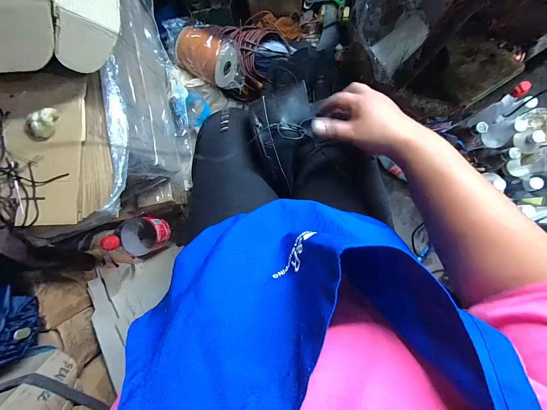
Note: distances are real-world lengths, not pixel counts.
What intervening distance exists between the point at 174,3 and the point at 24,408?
3.427 ft

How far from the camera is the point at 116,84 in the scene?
15.40 inches

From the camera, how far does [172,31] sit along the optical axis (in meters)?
0.67

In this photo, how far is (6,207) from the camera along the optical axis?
0.33 metres

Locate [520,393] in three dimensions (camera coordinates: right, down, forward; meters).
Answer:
(0.122, 0.093, 0.119)

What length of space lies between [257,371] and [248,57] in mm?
793

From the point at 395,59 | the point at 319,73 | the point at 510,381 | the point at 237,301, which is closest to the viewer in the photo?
the point at 510,381

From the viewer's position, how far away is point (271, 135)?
1.124ft

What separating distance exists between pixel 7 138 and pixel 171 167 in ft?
0.84

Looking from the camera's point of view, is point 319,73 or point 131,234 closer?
point 131,234

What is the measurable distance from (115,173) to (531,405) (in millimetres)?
475

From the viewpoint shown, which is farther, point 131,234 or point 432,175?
point 131,234

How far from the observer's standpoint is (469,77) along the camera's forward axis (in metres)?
0.47

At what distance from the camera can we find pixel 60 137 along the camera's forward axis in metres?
0.35

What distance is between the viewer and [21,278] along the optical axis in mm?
394

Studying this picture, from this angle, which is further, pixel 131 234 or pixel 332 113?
pixel 131 234

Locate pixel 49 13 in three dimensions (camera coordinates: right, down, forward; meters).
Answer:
(-0.261, -0.223, 0.281)

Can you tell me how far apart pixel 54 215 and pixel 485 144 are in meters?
0.98

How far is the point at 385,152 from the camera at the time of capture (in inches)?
11.22

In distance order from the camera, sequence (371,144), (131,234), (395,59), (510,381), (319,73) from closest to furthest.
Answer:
1. (510,381)
2. (371,144)
3. (395,59)
4. (131,234)
5. (319,73)

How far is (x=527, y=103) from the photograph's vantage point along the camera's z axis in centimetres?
59.2

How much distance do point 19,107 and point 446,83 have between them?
73.4 centimetres

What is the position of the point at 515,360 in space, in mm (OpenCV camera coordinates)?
(134, 86, 134)
